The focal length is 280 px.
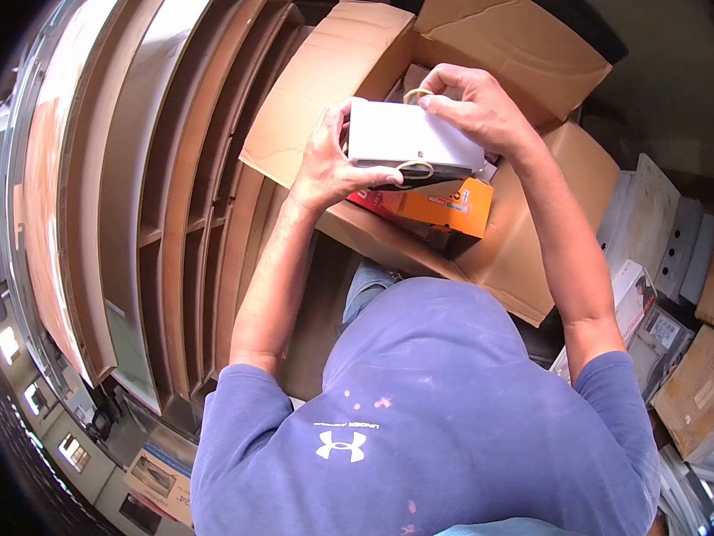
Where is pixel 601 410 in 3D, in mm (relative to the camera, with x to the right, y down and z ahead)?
(225, 137, 152)

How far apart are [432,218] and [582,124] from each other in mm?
997

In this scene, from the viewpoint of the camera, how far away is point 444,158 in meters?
0.29

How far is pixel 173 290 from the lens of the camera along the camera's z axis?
1.896 ft

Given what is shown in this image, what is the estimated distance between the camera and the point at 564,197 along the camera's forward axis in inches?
8.22

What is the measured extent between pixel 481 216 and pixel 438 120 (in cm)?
35.0

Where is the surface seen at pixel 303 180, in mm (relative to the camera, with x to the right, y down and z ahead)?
(-65, -104, 313)

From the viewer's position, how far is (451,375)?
0.25m

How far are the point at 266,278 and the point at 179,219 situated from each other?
1.134 ft

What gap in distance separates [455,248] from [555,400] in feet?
1.98

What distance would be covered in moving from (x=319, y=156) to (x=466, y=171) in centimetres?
17.5

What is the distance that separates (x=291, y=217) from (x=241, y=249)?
49.1 cm

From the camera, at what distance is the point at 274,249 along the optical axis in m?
0.33

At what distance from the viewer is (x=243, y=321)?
346 millimetres

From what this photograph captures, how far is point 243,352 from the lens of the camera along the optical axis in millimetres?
341

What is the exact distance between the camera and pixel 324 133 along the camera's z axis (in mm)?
284

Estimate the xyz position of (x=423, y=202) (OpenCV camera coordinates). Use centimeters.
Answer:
(13.3, -13.1, 53.0)

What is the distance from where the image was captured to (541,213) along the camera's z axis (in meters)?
0.24

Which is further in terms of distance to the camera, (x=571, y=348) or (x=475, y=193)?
(x=475, y=193)
